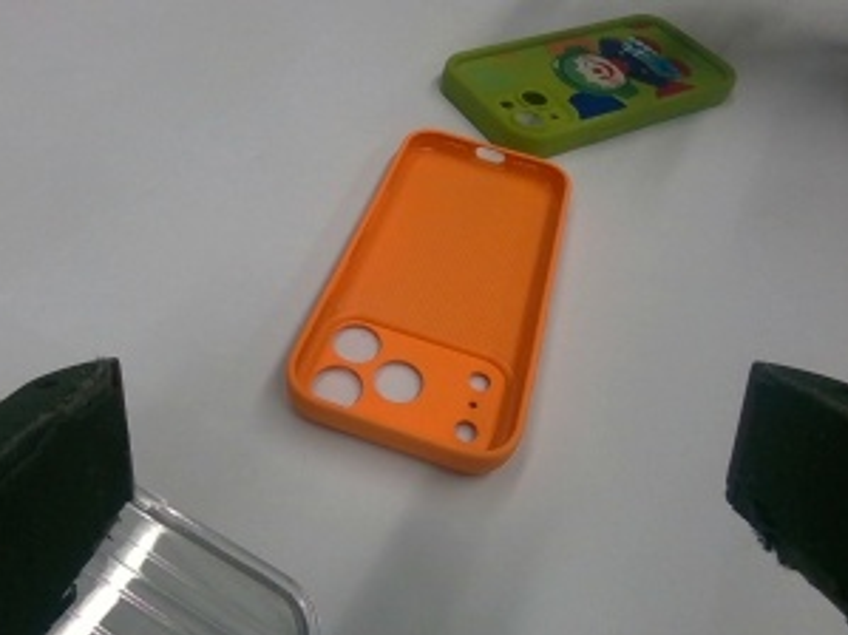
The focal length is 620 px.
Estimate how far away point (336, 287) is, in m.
0.219
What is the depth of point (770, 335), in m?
0.235
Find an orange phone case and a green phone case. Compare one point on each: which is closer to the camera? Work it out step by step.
Orange phone case: at (441, 284), depth ~ 23.1 cm
Green phone case: at (588, 77), depth ~ 31.1 cm
Comparison: 23.1 < 31.1
Closer to the camera: orange phone case
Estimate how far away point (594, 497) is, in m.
0.189
